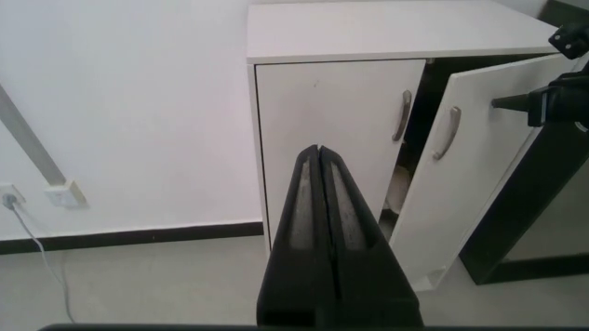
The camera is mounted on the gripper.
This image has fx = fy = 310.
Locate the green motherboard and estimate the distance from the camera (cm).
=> I'd need a view that shows the green motherboard, and this one doesn't.
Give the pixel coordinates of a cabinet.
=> [333, 109]
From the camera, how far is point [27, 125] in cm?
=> ~71.5 cm.
